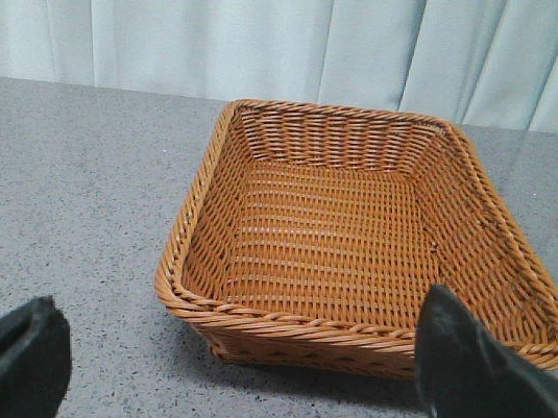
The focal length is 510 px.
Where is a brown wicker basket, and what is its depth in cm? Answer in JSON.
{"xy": [322, 218], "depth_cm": 46.3}
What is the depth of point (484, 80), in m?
0.693
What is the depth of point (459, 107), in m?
0.714
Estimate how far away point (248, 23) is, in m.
0.672
